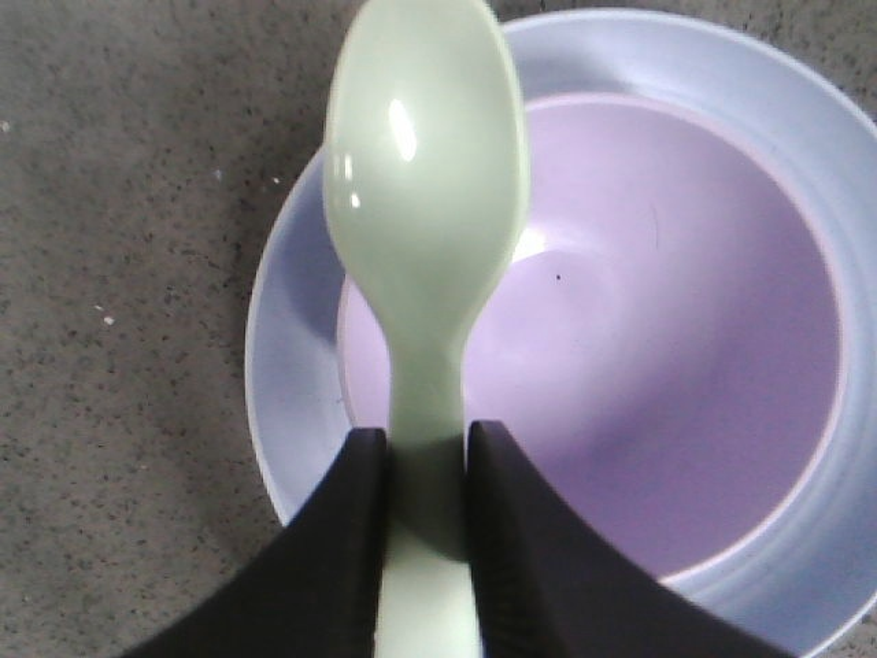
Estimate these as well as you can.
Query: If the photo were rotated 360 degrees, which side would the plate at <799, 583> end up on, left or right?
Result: right
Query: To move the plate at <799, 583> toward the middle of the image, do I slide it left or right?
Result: left
